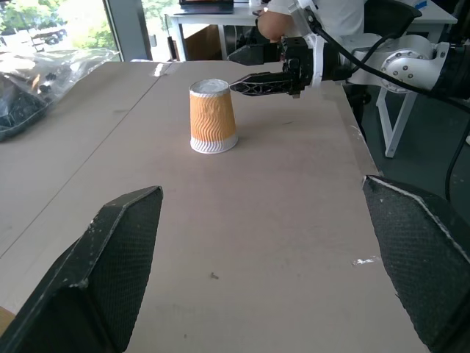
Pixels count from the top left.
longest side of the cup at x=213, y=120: 3.9 in
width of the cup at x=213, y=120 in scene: 2.2 in
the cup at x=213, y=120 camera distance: 14.9 in
